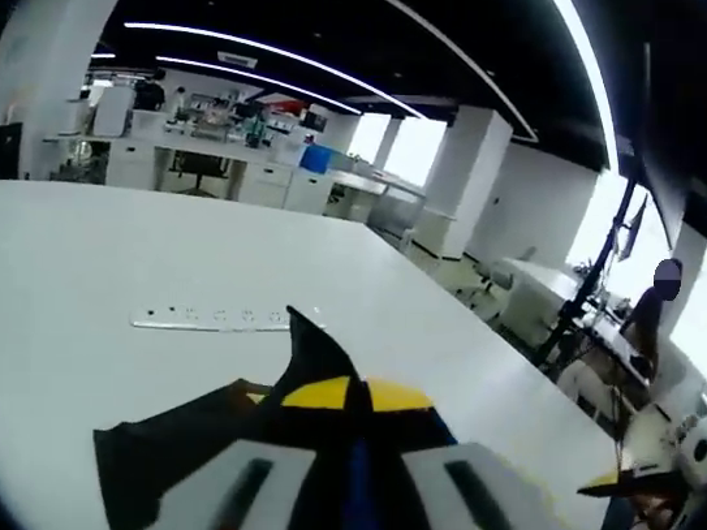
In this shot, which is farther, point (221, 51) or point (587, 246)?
point (221, 51)

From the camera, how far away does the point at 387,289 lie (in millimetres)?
639

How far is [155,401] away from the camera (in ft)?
0.651

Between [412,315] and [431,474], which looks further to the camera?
[412,315]

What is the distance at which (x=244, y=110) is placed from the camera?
5012 mm

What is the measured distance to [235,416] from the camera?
0.228 m

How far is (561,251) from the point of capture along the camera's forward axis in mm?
3614

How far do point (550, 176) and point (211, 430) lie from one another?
17.641 ft

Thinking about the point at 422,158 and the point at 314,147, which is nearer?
the point at 314,147

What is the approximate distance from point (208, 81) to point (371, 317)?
7.055m

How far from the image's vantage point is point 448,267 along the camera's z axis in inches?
154.63

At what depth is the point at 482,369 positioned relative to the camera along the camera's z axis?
0.457 meters

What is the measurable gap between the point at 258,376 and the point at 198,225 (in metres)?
0.456

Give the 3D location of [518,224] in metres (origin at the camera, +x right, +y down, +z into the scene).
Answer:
(2.943, -0.722, 4.251)

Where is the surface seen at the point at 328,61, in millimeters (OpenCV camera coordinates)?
(-464, -3778, 4108)

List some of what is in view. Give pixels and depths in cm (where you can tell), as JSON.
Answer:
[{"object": "black sleeve", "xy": [141, 460]}, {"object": "thin marked strip", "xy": [212, 319], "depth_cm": 34.7}]

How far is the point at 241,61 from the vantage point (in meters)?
4.417

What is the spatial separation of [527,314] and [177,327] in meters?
2.902
